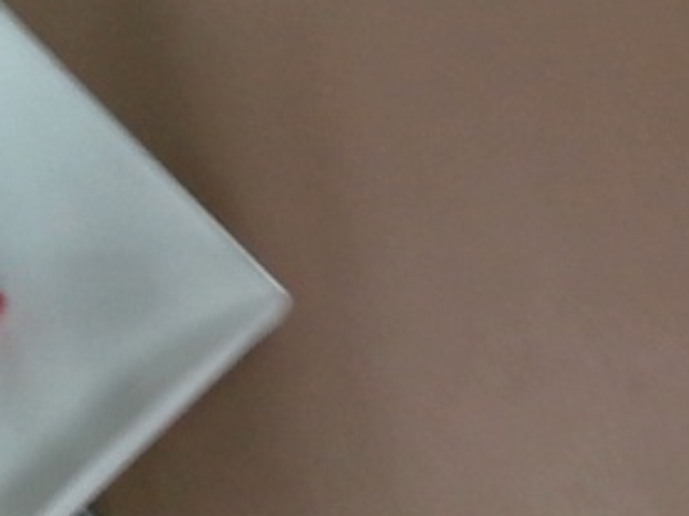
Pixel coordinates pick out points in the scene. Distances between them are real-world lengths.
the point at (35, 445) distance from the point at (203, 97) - 230 mm
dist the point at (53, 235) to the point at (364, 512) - 231 mm
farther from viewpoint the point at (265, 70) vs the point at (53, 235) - The point at (265, 70)
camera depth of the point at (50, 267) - 405 mm
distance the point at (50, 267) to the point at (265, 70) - 198 mm
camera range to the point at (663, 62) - 536 mm
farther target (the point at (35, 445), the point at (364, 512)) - The point at (364, 512)
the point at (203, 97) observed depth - 554 mm
